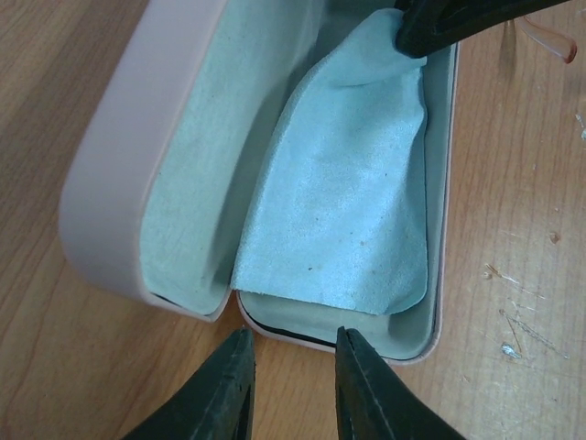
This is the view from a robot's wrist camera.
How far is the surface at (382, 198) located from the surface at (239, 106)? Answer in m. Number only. 0.064
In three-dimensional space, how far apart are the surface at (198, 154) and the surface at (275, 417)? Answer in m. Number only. 0.088
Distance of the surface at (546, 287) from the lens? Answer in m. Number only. 0.144
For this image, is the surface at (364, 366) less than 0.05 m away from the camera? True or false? false
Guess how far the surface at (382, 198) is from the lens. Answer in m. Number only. 0.140
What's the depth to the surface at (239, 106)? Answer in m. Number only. 0.122
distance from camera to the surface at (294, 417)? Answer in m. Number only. 0.118
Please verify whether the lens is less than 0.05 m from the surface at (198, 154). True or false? false
